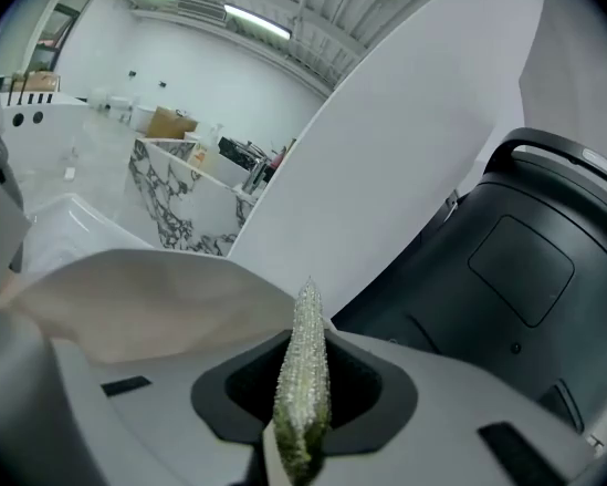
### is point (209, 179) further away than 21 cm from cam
yes

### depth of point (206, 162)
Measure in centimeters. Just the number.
62.8

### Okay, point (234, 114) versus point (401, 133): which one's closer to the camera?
point (401, 133)

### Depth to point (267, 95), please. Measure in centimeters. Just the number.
276.2

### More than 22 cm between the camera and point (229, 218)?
yes

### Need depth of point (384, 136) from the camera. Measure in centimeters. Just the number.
17.9

